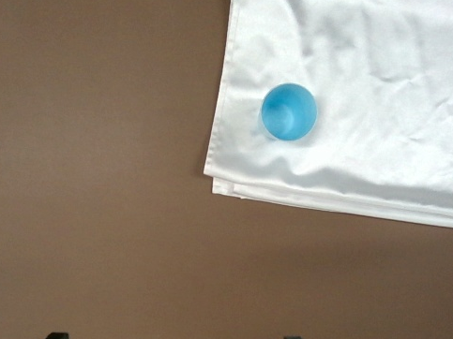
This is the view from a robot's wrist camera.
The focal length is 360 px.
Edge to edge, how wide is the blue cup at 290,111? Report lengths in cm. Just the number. 7.2
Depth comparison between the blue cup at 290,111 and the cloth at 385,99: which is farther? cloth
